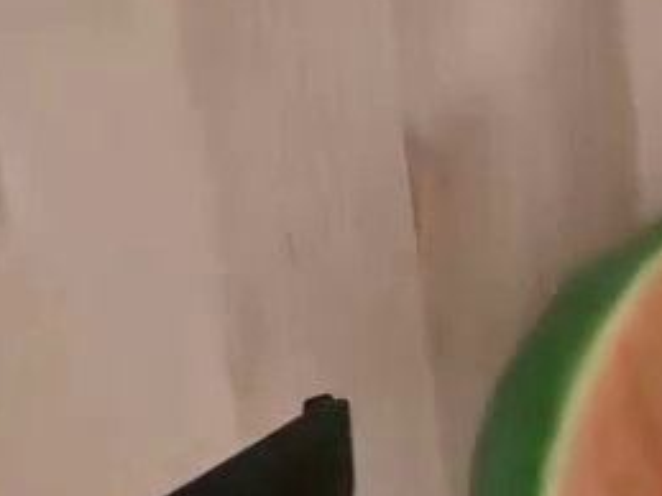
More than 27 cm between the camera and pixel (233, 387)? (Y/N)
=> N
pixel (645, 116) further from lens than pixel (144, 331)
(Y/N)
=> N
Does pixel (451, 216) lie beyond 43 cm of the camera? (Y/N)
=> N
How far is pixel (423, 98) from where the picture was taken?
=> The camera is 17.8 cm from pixel (423, 98).
